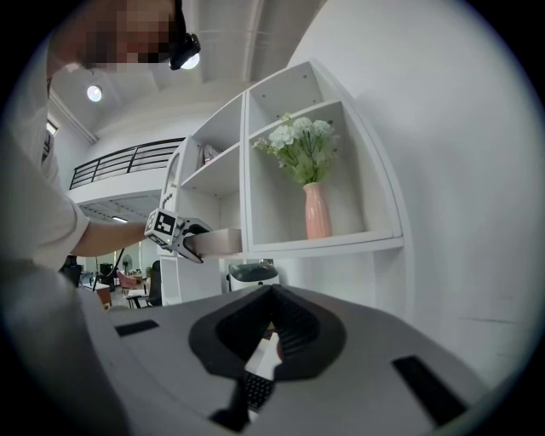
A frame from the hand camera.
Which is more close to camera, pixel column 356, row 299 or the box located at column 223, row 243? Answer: box located at column 223, row 243
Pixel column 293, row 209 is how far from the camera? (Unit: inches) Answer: 19.3
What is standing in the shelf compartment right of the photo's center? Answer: A pink vase of flowers
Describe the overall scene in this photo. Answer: A fisheye view shows a white shelving unit against a pale wall, with a vase of flowers in one of its compartments. On the left, a person wearing something dark on their head is using a hand-held gripper on a pale, box-like object at the shelf. Behind them is a bright room with a railed upper level and some chairs.
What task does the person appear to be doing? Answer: Moving a pale, box-like object at a shelf
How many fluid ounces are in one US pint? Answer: 16 fluid ounces
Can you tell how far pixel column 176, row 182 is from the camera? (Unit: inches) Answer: 20.1
